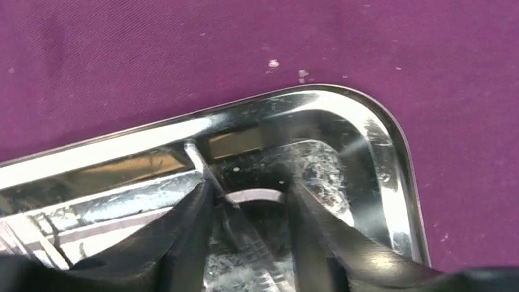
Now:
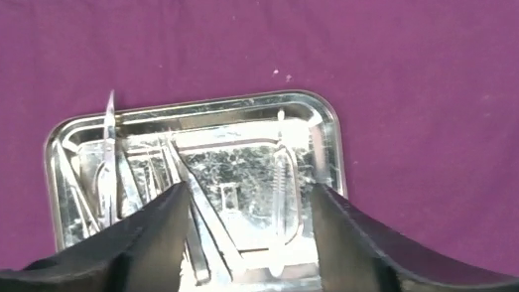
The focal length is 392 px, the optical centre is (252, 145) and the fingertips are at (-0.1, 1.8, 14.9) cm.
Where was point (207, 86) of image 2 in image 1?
[127, 106]
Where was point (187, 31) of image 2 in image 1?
out of view
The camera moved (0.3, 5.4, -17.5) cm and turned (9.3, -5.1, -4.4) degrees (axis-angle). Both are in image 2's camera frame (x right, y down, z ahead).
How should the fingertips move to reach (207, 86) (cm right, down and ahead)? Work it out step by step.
Match in image 1: (127, 106)
Lens distortion: small
Corrected for the turn = (127, 106) rotated by (-9.3, 5.1, 4.4) degrees = (166, 162)
Shift in y = 162 − 86 = 76 px
Pixels from centre = 162 − 145 = 17 px
Depth = (focal length × move down − pixels from centre × move ahead) / shift = (392 × 5.4 − 17 × (-17.5)) / 76 = (2116.8 − (-297.5)) / 76 = 2414.3 / 76 = 31.8 cm
Right of the camera = (x − centre x) × depth / focal length = (207 − 252) × 31.8 / 392 = -3.7 cm
Down from the camera = (y − centre y) × depth / focal length = (86 − 145) × 31.8 / 392 = -4.8 cm
From the fingertips = (right, down, depth) − fingertips = (-3.7, -4.8, 31.8) − (-0.1, 1.8, 14.9) = (-3.6, -6.6, 16.9) cm
If I closed now, would that point be between the fingertips? no
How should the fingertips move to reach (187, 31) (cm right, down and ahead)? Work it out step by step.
Match in image 1: out of view, so can't triangulate
Estimated depth ≈ 32.4 cm
Right of the camera = (x − centre x) × depth / focal length = (187 − 252) × 32.4 / 392 = -5.4 cm
Down from the camera = (y − centre y) × depth / focal length = (31 − 145) × 32.4 / 392 = -9.4 cm
From the fingertips = (right, down, depth) − fingertips = (-5.4, -9.4, 32.4) − (-0.1, 1.8, 14.9) = (-5.3, -11.2, 17.5) cm
If I closed now, would that point be between the fingertips? no
